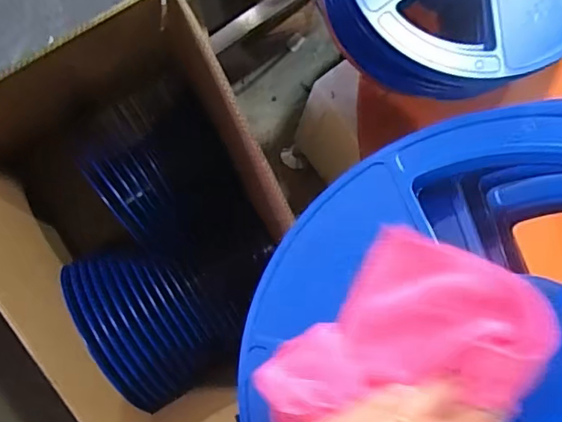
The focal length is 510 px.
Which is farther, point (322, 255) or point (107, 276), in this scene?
point (107, 276)

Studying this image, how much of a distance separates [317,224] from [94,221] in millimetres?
780

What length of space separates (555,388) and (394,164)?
165mm

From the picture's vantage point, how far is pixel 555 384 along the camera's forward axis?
275 millimetres

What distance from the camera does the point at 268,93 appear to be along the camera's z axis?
4.154ft

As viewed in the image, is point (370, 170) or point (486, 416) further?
point (370, 170)

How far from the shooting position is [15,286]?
2.093 ft

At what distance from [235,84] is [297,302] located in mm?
934

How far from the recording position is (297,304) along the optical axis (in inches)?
13.80

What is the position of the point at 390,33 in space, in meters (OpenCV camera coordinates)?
(0.118, -0.190, 0.622)

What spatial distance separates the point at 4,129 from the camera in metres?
0.839

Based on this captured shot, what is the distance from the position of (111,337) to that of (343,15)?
0.578 m

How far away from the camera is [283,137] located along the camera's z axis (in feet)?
4.265

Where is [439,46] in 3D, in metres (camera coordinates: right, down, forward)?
(0.173, -0.175, 0.627)

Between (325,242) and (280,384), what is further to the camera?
(325,242)

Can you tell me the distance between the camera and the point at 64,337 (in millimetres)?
726

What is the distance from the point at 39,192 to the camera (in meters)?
0.934

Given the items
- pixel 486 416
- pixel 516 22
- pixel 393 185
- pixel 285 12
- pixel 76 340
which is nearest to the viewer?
pixel 486 416

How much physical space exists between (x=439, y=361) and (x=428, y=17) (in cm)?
56.7

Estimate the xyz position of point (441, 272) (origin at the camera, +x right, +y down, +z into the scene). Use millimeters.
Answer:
(94, 39, 310)

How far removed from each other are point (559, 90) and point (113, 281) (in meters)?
0.729

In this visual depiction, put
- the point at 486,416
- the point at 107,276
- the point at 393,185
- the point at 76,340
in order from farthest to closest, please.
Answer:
1. the point at 107,276
2. the point at 76,340
3. the point at 393,185
4. the point at 486,416

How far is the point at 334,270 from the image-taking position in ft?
1.137
